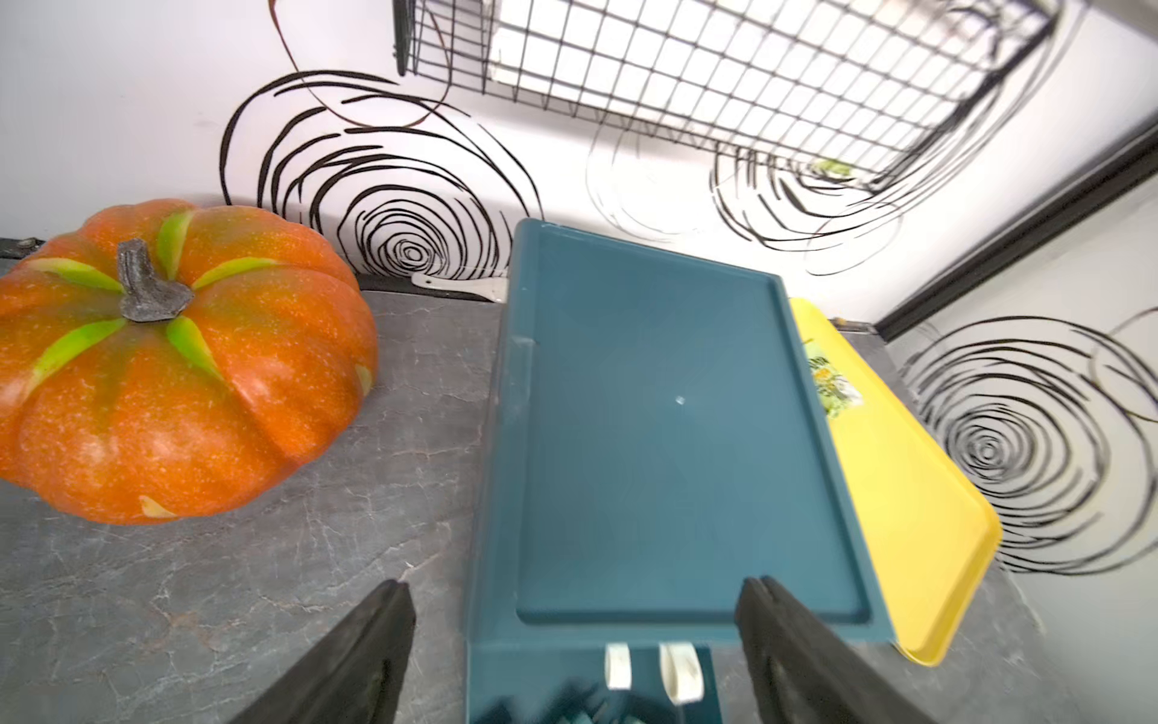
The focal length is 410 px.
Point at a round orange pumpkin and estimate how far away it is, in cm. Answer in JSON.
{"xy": [190, 338], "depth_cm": 24.5}
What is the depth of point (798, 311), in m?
0.615
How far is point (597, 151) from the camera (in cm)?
40.2
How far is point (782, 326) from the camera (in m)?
0.258
